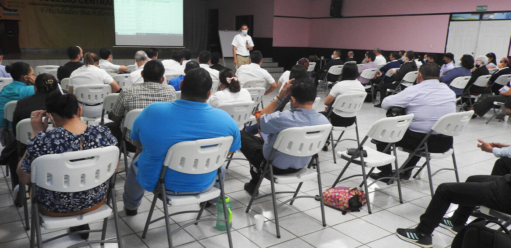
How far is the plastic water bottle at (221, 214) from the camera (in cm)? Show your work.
Edges: (225, 196), (224, 230)
Real span ≈ 24.9 cm
Apparent span = sqrt((225 - 224)^2 + (230 - 196)^2) = 34 px
Focal length ≈ 370 px
Distance = focal length * real span / apparent span = 370 * 24.9 / 34 = 271.0 cm
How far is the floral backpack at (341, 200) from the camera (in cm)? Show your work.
Edges: (323, 202), (365, 195)
Real span ≈ 36.4 cm
Apparent span = sqrt((365 - 323)^2 + (202 - 195)^2) = 43 px
Distance = focal length * real span / apparent span = 370 * 36.4 / 43 = 313.2 cm
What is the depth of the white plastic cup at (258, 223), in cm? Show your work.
Edges: (259, 214), (259, 230)
Real span ≈ 11.8 cm
Apparent span = 230 - 214 = 16 px
Distance = focal length * real span / apparent span = 370 * 11.8 / 16 = 272.9 cm
